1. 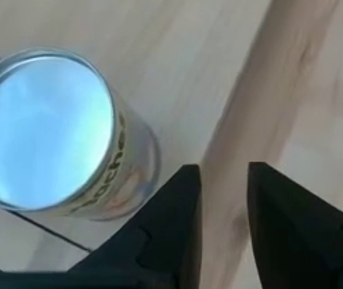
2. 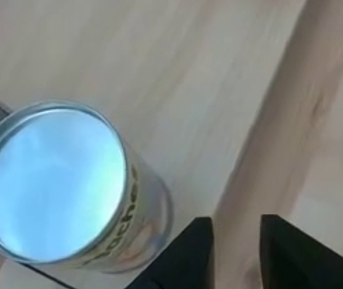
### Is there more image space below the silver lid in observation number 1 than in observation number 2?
yes

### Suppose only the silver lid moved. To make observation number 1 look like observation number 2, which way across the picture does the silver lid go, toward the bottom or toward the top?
toward the bottom

